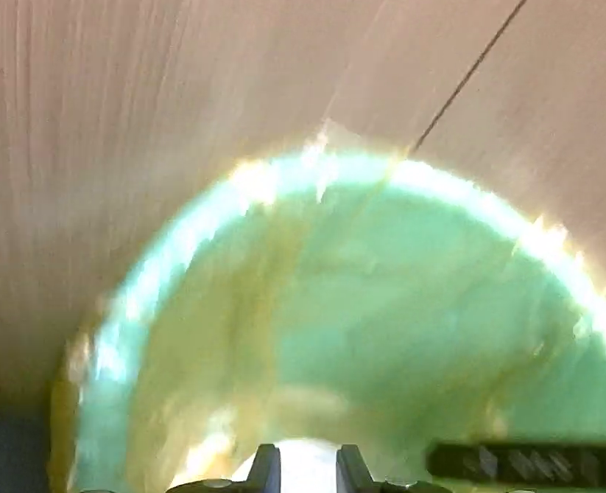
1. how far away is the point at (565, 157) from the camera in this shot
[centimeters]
27.4 centimeters.
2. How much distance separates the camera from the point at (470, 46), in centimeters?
26.2 centimeters.
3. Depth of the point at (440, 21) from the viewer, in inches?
9.9 inches.
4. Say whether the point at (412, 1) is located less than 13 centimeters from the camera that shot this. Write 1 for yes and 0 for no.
0
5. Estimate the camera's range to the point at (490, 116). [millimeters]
284 millimeters.
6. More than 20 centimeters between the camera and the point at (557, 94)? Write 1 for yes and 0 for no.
1
